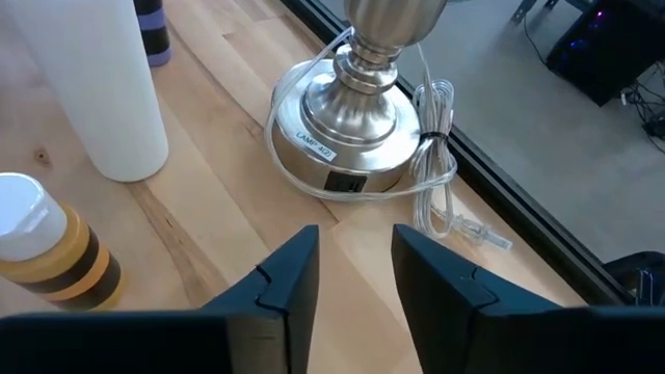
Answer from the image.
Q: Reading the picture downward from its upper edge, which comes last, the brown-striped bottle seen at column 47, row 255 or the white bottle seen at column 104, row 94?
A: the brown-striped bottle
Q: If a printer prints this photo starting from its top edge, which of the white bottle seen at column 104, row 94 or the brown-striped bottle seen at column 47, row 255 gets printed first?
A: the white bottle
